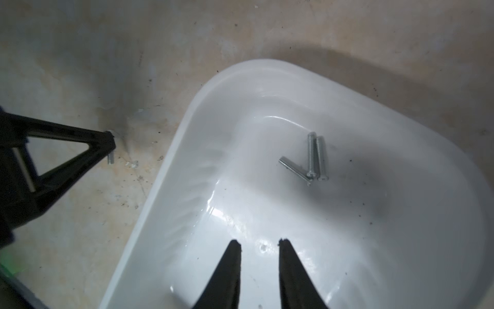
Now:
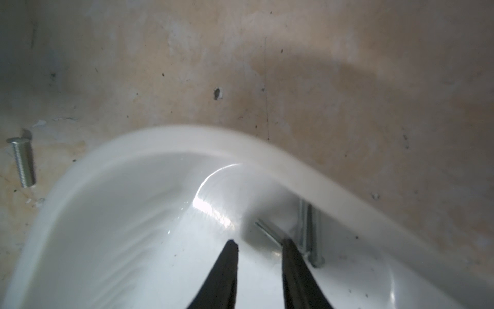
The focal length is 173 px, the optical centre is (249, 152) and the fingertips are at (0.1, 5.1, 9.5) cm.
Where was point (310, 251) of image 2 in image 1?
[316, 173]
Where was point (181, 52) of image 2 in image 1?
[228, 57]
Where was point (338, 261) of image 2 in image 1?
[339, 180]
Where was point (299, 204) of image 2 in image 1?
[308, 141]
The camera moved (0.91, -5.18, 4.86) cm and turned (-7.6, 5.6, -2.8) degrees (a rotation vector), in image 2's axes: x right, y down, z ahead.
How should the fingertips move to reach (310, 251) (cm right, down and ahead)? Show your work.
Same point in image 1: (316, 173)
Lens distortion: small
With the camera's turn undone = (316, 173) rotated by (7.6, -5.6, 2.8) degrees = (296, 152)
Shift in y = 152 − 251 = -99 px
Pixels from centre = 152 − 152 = 0 px
Depth = (focal length × move down − pixels from centre × move ahead) ÷ shift = (173 × (-5.18) − 0 × 4.86) ÷ (-99) = (-896.14 − 0) ÷ (-99) = -896.14 ÷ (-99) = 9.1 cm
Right of the camera ≈ 3.2 cm
Down from the camera ≈ 4.8 cm
Offset = (right, down, depth) − fingertips = (3.2, 4.8, 9.1) − (0.1, 5.1, 9.5) = (3.1, -0.3, -0.4) cm
If I closed now, would that point be between the fingertips? maybe
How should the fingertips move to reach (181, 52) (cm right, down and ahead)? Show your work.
Same point in image 1: (228, 57)
Lens distortion: small
With the camera's turn undone = (228, 57) rotated by (7.6, -5.6, 2.8) degrees = (214, 21)
Shift in x = 214 − 181 = 33 px
Pixels from centre = 214 − 249 = -35 px
Depth = (focal length × move right − pixels from centre × move ahead) ÷ shift = (173 × 0.91 − (-35) × 4.86) ÷ 33 = (157.43 − (-170.1)) ÷ 33 = 327.53 ÷ 33 = 9.9 cm
Right of the camera ≈ -3.9 cm
Down from the camera ≈ -5.3 cm
Offset = (right, down, depth) − fingertips = (-3.9, -5.3, 9.9) − (0.1, 5.1, 9.5) = (-4.0, -10.4, 0.4) cm
If I closed now, would that point be between the fingertips? no
